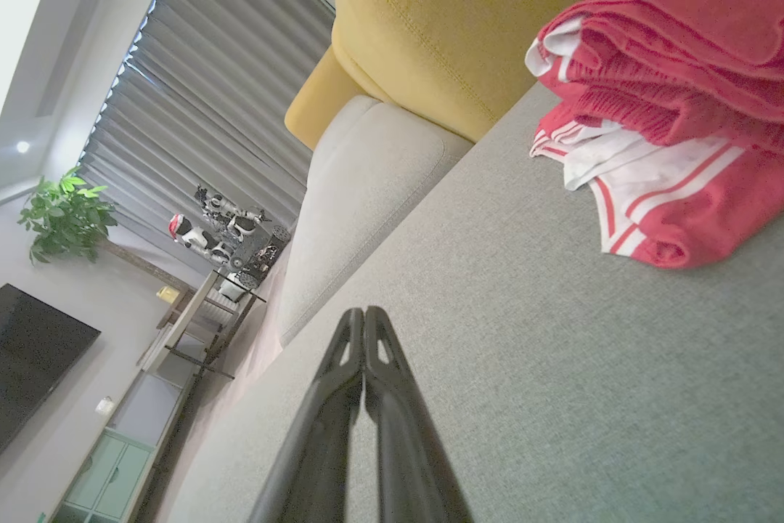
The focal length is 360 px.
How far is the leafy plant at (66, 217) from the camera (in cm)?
305.3
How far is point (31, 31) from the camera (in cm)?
247.9
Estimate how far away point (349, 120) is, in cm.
194.8
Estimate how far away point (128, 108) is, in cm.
339.9
